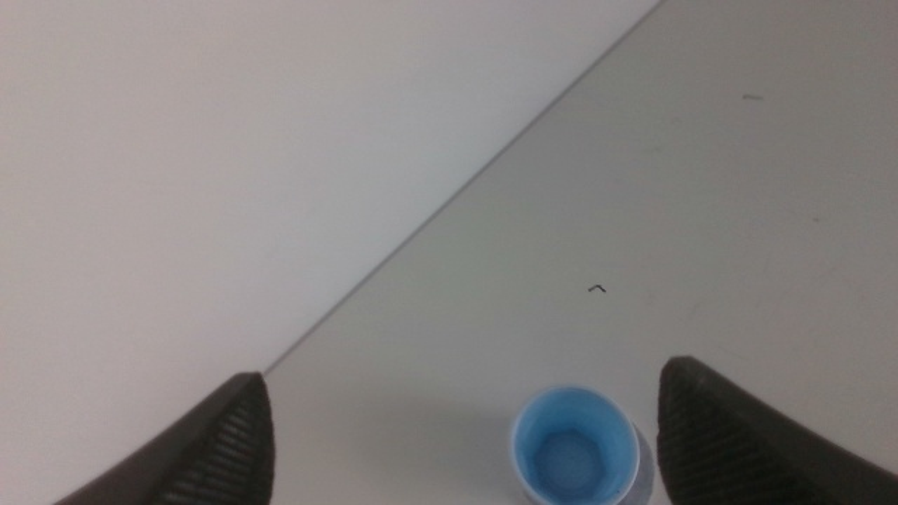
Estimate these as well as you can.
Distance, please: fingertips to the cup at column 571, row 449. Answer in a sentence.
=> The gap from the gripper tips to the cup at column 571, row 449 is around 343 millimeters.
